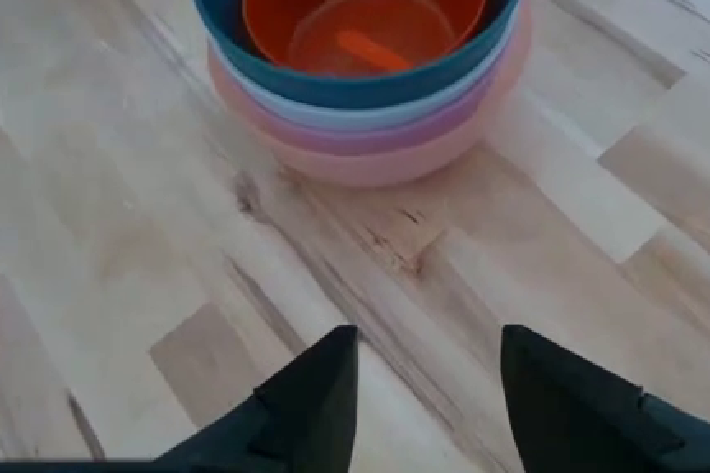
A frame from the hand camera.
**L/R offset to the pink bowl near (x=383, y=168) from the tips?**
1.1 cm left

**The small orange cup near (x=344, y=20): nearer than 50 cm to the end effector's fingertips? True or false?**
true

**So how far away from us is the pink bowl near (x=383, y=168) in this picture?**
26.1 cm

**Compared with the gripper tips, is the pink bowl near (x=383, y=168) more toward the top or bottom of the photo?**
top

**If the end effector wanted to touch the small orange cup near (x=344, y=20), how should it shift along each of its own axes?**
3.3 cm left, then 7.8 cm up, then 22.9 cm forward

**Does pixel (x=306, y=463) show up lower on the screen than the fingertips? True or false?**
true

